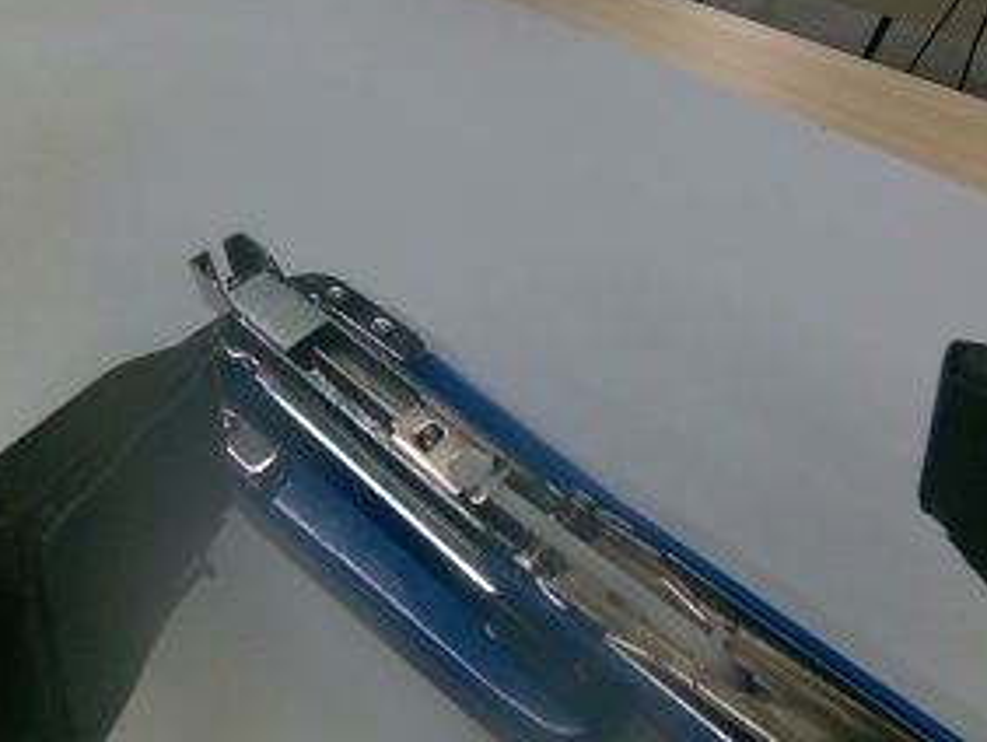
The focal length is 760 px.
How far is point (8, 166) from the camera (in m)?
0.270
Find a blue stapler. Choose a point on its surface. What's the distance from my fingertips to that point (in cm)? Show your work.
Where the fingertips would meet: pixel (563, 365), depth ≈ 11.2 cm
Blue stapler: pixel (589, 635), depth ≈ 12.4 cm
Forward = object depth - fingertip depth = 12.4 - 11.2 = 1.2 cm
Right of the fingertips ≈ 0.5 cm
Down from the fingertips ≈ 4.5 cm
Distance = √(forward² + right² + down²) = √(1.2² + 0.5² + 4.5²) = 4.7 cm
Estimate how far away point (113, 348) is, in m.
0.210
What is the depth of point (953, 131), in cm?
31.2
